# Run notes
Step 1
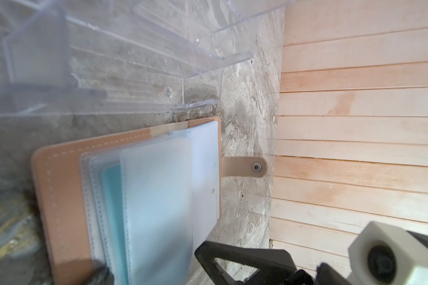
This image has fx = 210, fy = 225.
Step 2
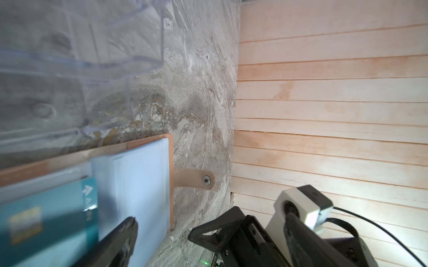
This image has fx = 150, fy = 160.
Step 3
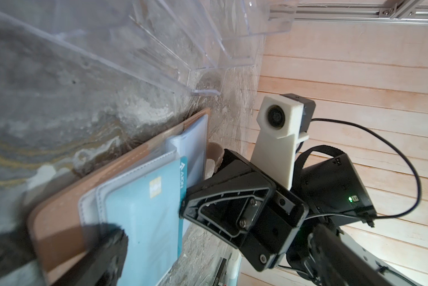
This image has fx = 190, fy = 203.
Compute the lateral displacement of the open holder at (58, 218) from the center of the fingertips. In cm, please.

left: 5.8 cm

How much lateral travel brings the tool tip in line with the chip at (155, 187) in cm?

left: 3.7 cm

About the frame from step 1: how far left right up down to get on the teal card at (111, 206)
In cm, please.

left: 4.6 cm, then up: 2.7 cm

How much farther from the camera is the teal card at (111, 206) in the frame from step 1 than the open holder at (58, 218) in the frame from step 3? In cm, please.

2.5 cm

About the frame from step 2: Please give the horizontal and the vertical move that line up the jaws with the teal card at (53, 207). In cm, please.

left: 7.1 cm, then up: 3.1 cm

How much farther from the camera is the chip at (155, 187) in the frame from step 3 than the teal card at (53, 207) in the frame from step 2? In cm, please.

4.5 cm

